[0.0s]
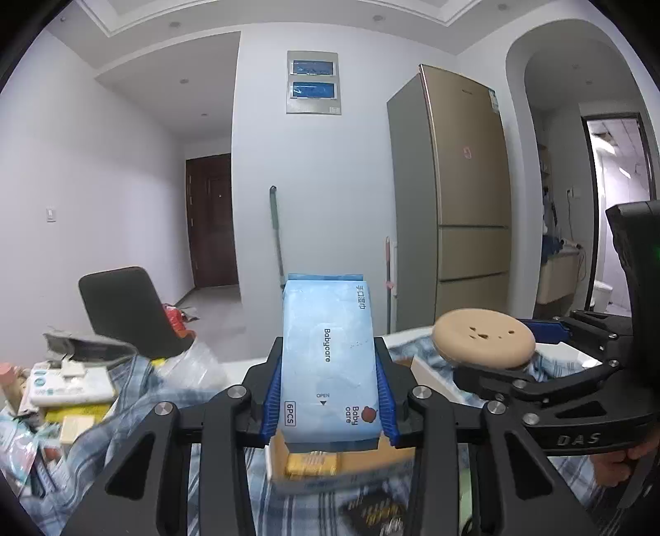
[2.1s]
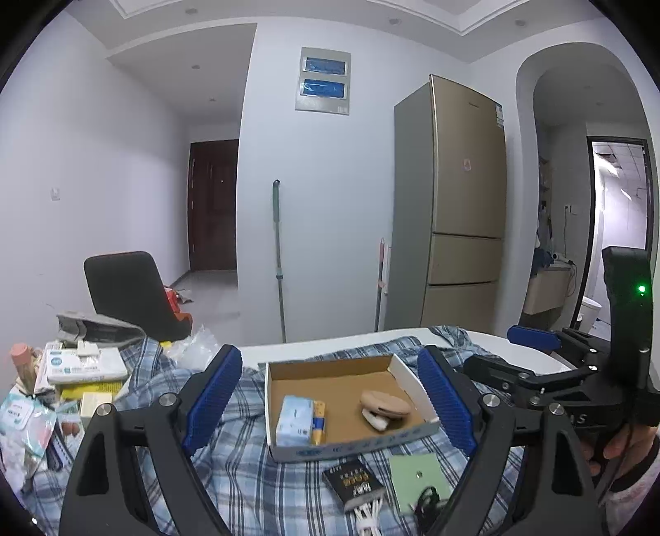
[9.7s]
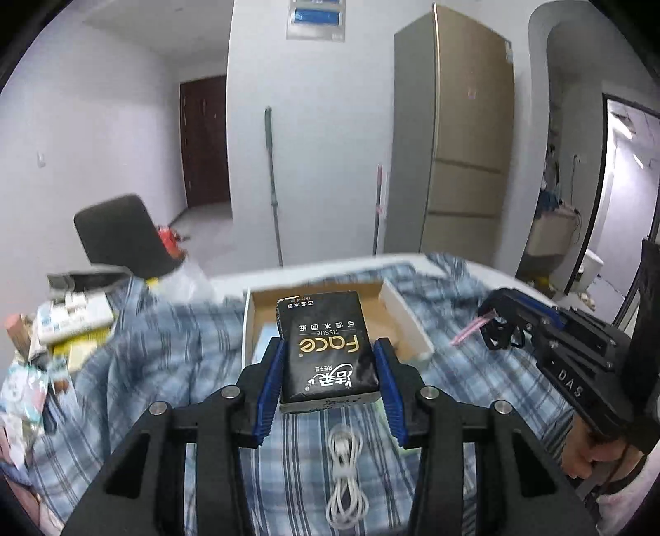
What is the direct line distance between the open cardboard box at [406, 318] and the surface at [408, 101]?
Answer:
1229 mm
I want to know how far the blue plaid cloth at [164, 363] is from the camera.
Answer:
285 mm
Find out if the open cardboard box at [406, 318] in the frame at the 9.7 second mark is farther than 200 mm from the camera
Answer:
yes
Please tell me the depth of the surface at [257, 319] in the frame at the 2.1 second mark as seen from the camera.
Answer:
1546 mm
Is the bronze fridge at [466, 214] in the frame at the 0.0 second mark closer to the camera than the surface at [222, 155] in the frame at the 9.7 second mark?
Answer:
yes
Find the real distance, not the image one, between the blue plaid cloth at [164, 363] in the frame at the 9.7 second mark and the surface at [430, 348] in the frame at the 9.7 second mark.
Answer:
365 mm
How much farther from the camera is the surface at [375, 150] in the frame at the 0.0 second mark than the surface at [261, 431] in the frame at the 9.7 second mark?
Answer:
1320 mm
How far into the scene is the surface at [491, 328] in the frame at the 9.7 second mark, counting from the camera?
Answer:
178 mm
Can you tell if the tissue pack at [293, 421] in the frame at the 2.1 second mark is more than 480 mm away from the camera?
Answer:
no
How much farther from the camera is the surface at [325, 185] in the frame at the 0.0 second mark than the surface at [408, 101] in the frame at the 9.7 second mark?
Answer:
335 mm
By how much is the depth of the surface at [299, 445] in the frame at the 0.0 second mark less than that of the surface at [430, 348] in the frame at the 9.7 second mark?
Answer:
223 mm
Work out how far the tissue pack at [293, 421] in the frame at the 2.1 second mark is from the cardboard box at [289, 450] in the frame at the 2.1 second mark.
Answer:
41 mm
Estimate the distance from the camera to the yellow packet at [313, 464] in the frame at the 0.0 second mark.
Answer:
216 mm
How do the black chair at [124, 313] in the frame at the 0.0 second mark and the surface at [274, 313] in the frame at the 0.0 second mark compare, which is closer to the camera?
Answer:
the black chair at [124, 313] in the frame at the 0.0 second mark
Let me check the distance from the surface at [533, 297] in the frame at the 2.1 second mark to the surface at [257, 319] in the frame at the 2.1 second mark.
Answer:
2026 mm
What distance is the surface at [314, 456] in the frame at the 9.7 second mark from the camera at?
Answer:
220 mm
